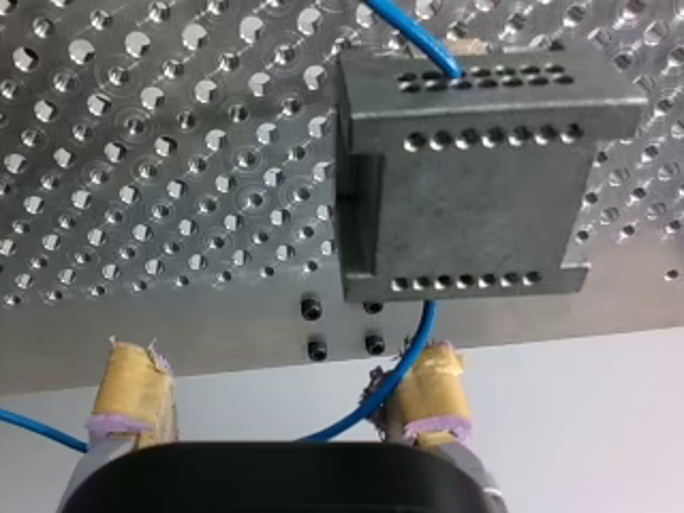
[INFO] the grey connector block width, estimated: 1.9 inches.
